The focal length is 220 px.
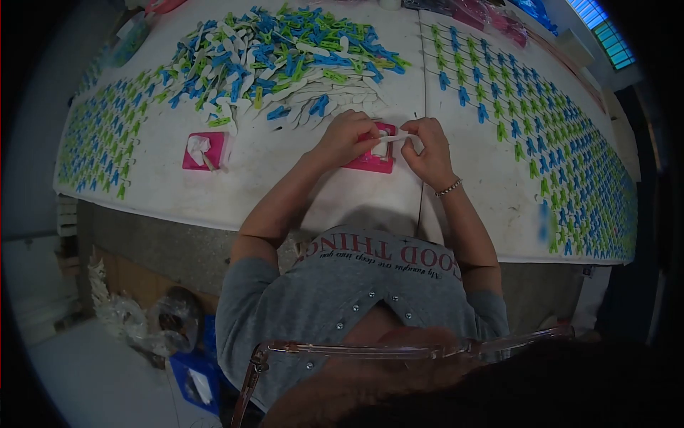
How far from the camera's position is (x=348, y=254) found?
0.880ft

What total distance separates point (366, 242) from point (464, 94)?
1.397 ft

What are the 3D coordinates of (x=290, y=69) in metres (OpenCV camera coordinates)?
(-0.104, -0.332, 0.394)

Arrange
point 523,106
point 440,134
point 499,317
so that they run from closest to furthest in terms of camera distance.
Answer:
point 499,317
point 440,134
point 523,106

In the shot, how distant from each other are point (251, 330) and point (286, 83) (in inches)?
18.43

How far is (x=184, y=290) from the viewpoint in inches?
48.63

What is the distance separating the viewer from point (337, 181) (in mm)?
438

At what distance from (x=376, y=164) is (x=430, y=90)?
0.797ft

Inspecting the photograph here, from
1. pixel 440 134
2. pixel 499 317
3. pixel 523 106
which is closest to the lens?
pixel 499 317

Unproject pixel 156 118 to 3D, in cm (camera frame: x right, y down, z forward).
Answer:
(-55.9, -31.3, 44.9)

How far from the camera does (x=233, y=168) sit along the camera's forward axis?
440mm

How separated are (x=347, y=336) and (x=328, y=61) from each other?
500 millimetres

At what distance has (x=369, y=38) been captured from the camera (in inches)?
16.41

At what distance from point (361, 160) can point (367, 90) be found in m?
0.173

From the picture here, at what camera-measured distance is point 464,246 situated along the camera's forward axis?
33.9 centimetres

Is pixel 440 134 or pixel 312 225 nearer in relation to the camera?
pixel 440 134

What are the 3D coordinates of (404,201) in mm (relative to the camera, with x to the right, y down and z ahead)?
(138, -38, 436)

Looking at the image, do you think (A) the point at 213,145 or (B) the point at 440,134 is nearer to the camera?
(B) the point at 440,134

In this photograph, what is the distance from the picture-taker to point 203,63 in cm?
36.9

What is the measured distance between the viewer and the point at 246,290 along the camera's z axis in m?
0.234

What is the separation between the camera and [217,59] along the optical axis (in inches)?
14.06

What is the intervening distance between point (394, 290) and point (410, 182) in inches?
10.64
